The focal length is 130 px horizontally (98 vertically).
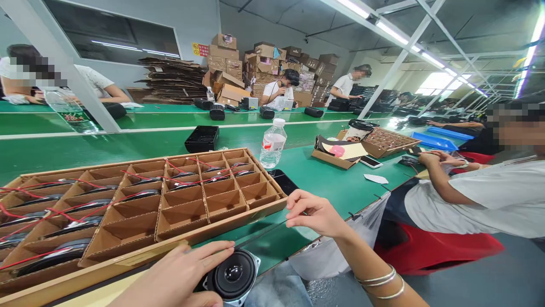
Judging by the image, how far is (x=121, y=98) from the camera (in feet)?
3.648

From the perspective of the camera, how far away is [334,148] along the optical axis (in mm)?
580

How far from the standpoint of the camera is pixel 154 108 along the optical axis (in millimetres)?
1059

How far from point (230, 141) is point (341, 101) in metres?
1.965

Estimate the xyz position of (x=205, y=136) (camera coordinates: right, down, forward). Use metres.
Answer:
(-0.323, -0.111, 0.649)

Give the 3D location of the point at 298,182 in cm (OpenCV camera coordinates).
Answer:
(8.4, 12.0, 41.5)

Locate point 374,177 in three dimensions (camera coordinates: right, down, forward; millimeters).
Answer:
(390, 122, 504)

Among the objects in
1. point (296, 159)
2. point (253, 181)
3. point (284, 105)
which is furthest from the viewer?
point (284, 105)

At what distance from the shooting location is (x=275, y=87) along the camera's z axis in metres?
1.668

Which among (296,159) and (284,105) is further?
(284,105)

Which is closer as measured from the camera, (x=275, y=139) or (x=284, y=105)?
(x=275, y=139)

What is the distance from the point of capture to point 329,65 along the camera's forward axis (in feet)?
12.716

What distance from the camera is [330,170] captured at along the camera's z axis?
509 mm

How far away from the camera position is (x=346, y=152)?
0.569 meters

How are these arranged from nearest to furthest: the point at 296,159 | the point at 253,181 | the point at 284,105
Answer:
the point at 253,181, the point at 296,159, the point at 284,105

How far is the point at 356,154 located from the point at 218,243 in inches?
23.33

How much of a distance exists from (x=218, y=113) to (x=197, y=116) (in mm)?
196

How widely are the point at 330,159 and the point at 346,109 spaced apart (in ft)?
6.253

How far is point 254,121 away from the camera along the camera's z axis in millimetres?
1399

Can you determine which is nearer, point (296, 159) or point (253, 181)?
point (253, 181)

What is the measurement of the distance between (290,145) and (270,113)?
1.832 ft

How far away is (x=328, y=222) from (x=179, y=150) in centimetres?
59.6

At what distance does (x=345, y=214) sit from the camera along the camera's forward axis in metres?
0.344
